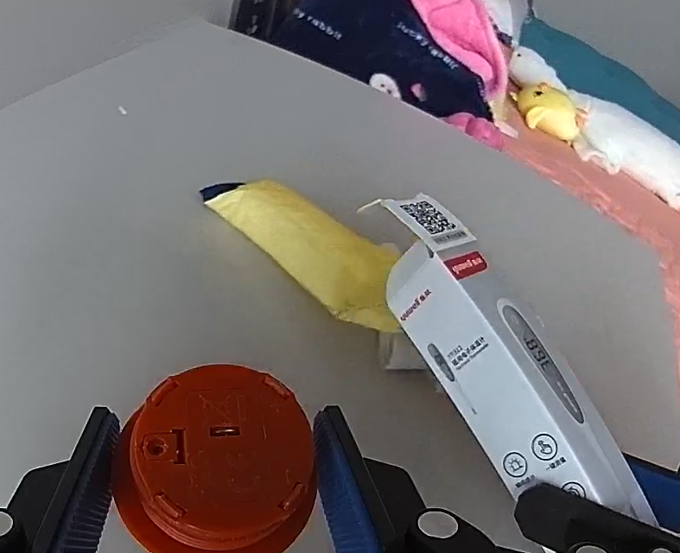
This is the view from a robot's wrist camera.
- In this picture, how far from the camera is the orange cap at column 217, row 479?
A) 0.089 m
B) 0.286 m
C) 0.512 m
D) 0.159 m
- A)
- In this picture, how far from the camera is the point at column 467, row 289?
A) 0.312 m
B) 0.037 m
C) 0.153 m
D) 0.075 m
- C)
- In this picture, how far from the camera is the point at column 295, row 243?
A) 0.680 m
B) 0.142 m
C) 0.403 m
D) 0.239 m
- D)
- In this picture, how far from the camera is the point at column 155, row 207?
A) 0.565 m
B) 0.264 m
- B)
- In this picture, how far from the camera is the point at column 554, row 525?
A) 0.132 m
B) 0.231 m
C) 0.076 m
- A)
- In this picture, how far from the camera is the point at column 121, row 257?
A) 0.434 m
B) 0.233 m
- B)
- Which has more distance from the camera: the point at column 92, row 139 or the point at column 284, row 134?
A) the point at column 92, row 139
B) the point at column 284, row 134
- B)
